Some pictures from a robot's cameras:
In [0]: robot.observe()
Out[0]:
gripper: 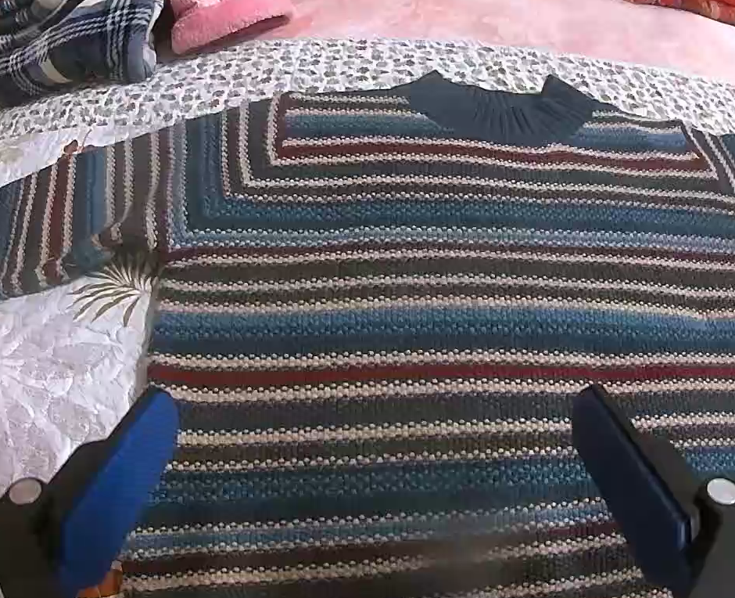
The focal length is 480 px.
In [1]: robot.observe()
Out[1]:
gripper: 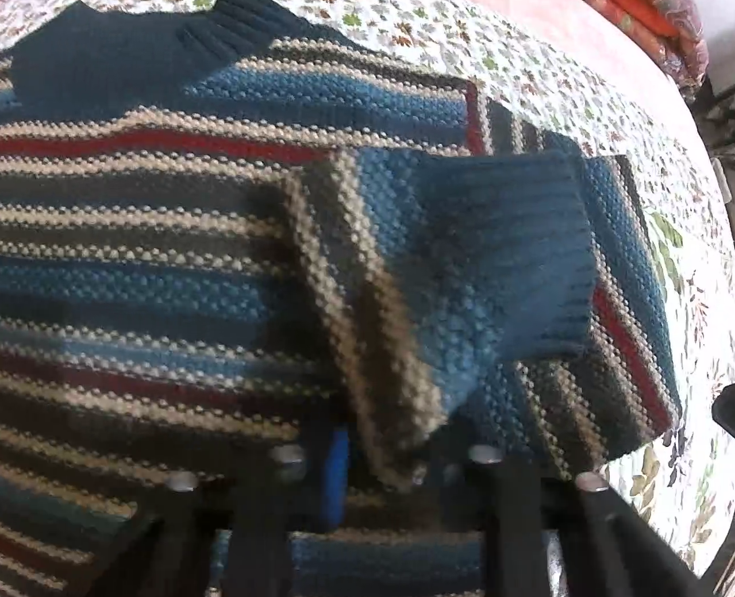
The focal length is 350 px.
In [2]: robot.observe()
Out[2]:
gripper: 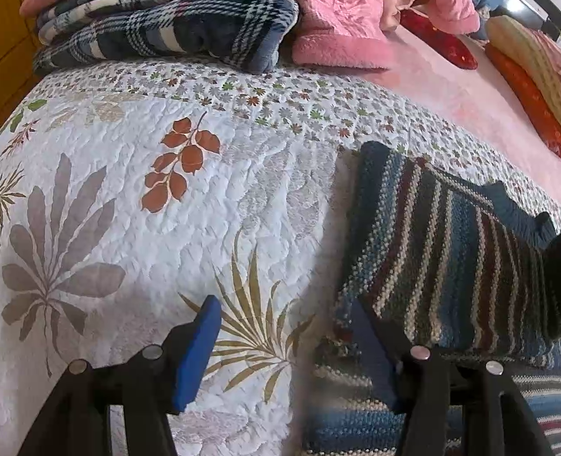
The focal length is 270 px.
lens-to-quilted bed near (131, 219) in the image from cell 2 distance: 18.8 cm
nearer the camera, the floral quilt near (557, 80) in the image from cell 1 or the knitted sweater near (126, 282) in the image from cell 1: The knitted sweater
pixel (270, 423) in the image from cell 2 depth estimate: 14.2 cm
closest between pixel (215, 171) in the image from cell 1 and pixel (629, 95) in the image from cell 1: Pixel (215, 171) in the image from cell 1
